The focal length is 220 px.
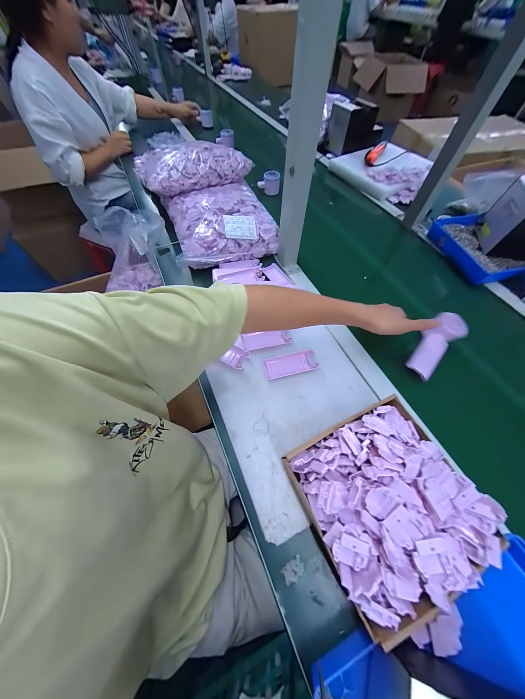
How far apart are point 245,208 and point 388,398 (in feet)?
1.821

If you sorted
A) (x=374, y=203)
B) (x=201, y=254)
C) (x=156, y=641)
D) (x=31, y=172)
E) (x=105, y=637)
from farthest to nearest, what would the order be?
(x=31, y=172)
(x=374, y=203)
(x=201, y=254)
(x=156, y=641)
(x=105, y=637)

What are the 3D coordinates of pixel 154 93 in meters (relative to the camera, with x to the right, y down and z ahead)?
(-0.590, -1.404, 1.226)

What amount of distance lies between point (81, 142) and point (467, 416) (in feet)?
4.770

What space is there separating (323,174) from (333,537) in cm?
116.4

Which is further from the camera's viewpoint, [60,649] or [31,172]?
[31,172]

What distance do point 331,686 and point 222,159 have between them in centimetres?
97.8

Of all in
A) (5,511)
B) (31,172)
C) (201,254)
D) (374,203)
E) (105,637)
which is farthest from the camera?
(31,172)

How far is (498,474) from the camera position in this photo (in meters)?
0.461

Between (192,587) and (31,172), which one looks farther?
(31,172)

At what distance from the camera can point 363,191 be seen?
0.793 metres

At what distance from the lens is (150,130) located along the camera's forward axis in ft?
3.469

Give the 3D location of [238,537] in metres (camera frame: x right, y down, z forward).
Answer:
(-0.052, 0.401, 0.475)

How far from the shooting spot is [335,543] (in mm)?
258

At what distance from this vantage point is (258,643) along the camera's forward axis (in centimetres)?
41.2

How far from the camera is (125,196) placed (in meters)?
0.959

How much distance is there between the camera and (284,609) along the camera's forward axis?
0.950 ft

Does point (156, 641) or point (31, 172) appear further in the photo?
point (31, 172)

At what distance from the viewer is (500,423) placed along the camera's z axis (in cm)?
46.0

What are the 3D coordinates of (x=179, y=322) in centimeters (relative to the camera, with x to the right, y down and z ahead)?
(-8.9, -2.9, 23.9)

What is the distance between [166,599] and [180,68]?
9.797ft

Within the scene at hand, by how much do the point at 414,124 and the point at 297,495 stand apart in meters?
1.705

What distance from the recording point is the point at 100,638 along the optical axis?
174mm
